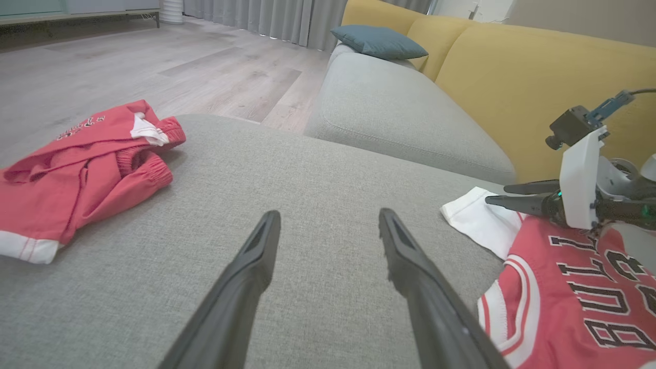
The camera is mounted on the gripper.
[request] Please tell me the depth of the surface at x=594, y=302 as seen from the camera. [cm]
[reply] About 22.3 cm from the camera.
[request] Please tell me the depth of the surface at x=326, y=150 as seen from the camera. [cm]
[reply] About 39.7 cm from the camera.
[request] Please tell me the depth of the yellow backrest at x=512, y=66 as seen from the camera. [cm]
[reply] About 82.8 cm from the camera.
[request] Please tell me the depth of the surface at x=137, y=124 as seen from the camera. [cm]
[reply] About 25.4 cm from the camera.
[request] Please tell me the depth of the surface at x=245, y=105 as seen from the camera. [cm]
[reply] About 137.2 cm from the camera.
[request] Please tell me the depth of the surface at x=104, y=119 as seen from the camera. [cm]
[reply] About 26.2 cm from the camera.
